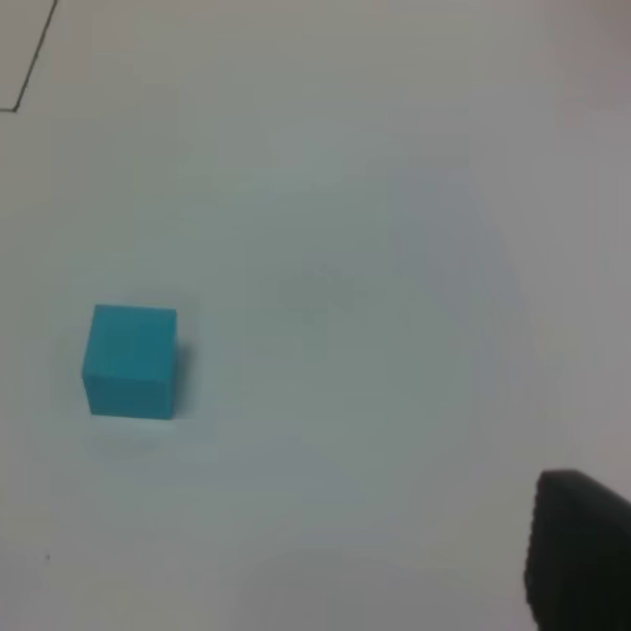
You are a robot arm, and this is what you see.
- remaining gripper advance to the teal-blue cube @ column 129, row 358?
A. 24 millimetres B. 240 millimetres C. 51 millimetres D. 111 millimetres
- B.
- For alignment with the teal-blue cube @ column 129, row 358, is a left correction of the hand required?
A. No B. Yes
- B.
